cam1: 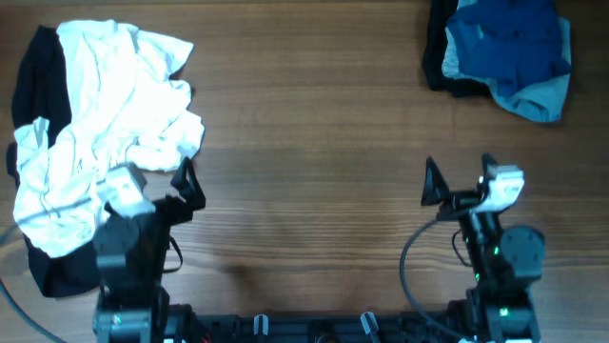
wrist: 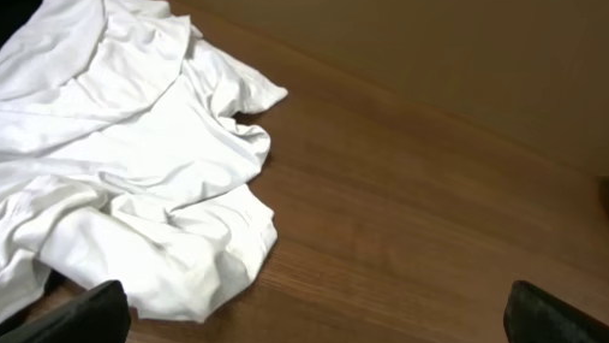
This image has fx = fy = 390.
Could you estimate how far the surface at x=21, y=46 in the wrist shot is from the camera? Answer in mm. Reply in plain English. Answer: Its depth is about 392 mm.
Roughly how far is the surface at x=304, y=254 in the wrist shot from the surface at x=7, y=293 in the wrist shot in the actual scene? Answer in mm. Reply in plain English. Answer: 212 mm or so.
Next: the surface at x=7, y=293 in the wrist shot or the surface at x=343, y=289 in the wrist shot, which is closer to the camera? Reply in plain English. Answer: Should be the surface at x=7, y=293 in the wrist shot.
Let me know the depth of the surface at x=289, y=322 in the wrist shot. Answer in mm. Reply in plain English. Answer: 310 mm.
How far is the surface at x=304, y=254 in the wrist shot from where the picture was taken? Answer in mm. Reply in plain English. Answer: Around 355 mm.
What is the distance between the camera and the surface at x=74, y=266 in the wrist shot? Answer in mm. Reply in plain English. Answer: 250 mm or so.
